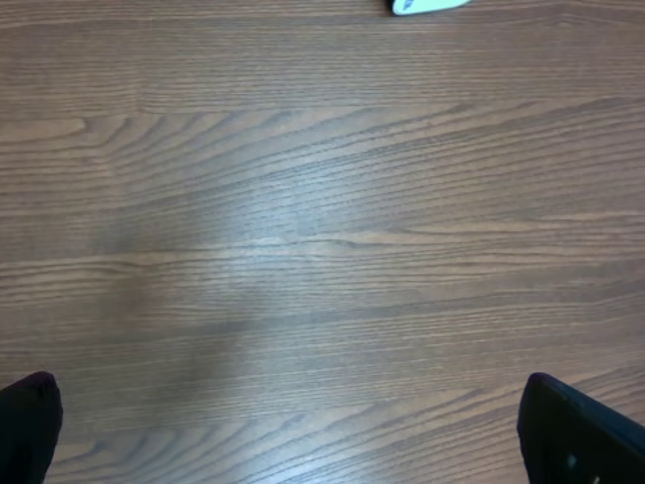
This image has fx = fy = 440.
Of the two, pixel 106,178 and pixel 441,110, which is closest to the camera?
Pixel 106,178.
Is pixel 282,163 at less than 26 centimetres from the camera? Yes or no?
No.
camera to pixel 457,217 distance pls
44.5 centimetres.
